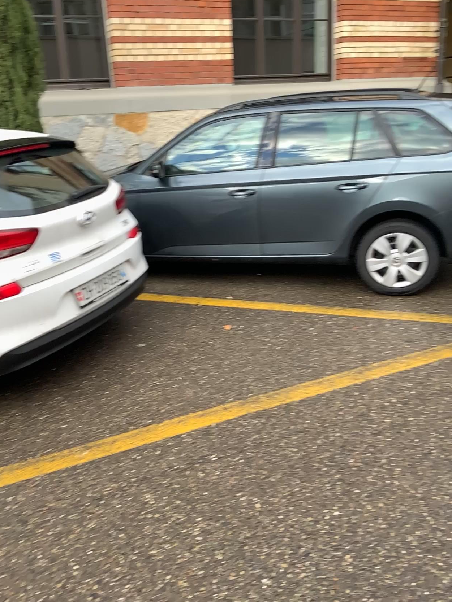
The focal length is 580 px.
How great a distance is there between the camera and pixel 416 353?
3.46m

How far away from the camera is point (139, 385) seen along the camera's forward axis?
3308mm

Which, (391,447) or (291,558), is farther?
(391,447)

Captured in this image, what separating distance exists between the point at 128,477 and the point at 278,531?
710 mm

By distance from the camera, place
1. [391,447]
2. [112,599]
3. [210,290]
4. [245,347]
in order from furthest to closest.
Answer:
1. [210,290]
2. [245,347]
3. [391,447]
4. [112,599]

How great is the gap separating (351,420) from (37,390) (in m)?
1.77

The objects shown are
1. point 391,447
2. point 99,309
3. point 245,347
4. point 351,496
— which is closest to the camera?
point 351,496

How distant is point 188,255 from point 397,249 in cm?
170

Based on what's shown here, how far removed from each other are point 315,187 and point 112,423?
2.41 meters

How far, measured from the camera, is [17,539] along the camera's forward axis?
7.21ft

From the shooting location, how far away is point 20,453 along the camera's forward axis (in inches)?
108

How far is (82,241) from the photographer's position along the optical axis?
10.7ft

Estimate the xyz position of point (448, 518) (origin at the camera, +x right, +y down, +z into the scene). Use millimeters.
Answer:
(831, 810, 2163)

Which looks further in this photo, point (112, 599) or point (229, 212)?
point (229, 212)

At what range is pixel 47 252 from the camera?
307 cm

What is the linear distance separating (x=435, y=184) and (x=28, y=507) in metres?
3.35

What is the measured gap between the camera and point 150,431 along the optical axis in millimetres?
2840

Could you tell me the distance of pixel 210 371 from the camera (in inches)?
134

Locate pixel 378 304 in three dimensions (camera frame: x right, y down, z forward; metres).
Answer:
(1.11, 0.02, 4.20)

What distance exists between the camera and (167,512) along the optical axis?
7.52 feet

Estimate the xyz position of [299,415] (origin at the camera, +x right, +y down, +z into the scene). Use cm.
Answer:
(37, 57, 291)

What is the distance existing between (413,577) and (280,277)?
10.3 ft

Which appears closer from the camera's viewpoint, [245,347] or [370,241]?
[245,347]
